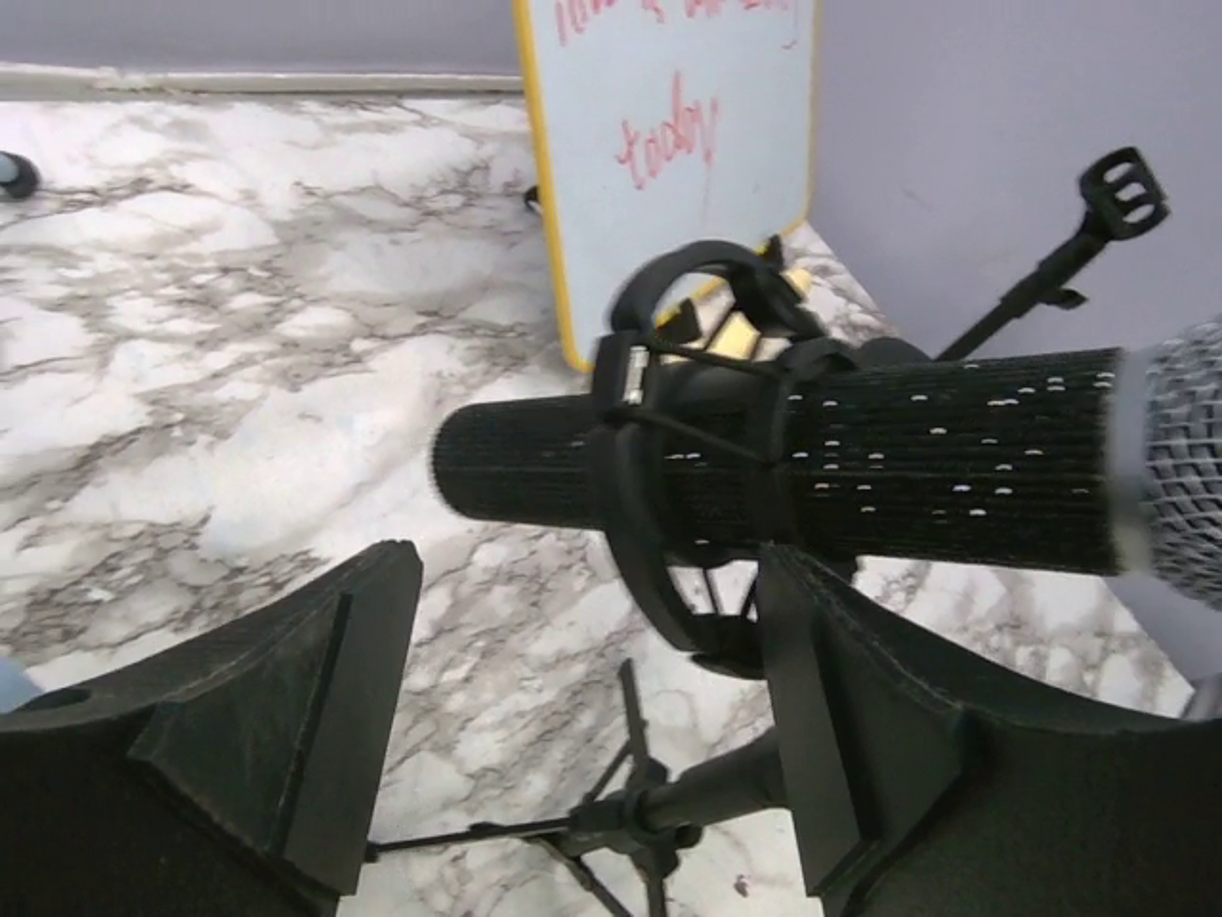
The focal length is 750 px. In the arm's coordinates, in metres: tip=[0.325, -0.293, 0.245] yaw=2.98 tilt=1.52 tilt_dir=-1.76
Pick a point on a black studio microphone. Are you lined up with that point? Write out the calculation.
Black studio microphone: pixel (1072, 463)
Where the gripper would land if lowered vertically: (380, 805)
Offset right in the picture ≈ 0.065 m
Offset up in the picture ≈ 0.003 m
Picture right, in the arm's axes = (cos(yaw), sin(yaw)) = (cos(2.98), sin(2.98)) = (-0.987, 0.161)
Picture up, in the arm's axes = (-sin(yaw), cos(yaw)) = (-0.161, -0.987)
Move = offset right * picture right + offset up * picture up = 0.065 * (-0.987, 0.161) + 0.003 * (-0.161, -0.987) = (-0.065, 0.008) m
Goal = tip + move = (0.325, -0.293) + (-0.065, 0.008) = (0.260, -0.285) m
Length of the move = sqrt((-0.065)^2 + 0.008^2) = 0.065 m
Lined up (within 0.02 m)? 0.065 >= 0.02, so no
